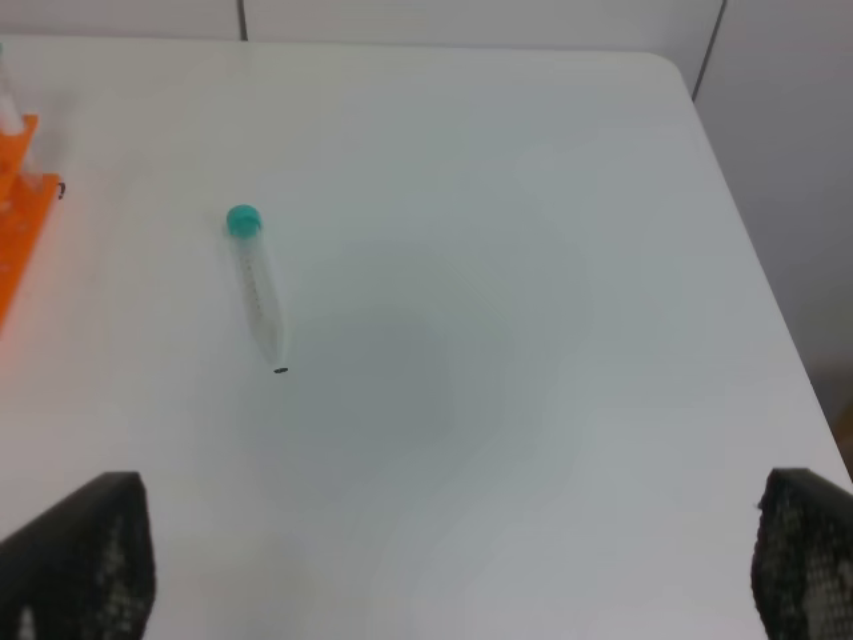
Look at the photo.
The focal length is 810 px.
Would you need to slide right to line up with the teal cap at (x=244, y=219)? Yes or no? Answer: No
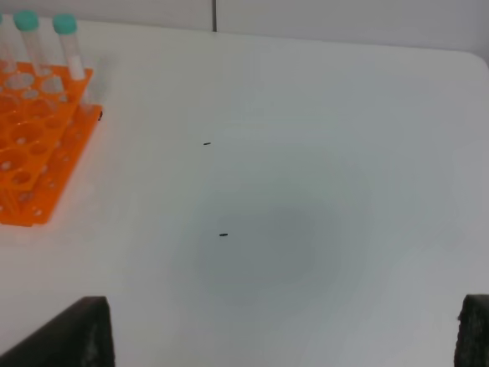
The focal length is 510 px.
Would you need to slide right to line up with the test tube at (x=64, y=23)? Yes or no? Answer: No
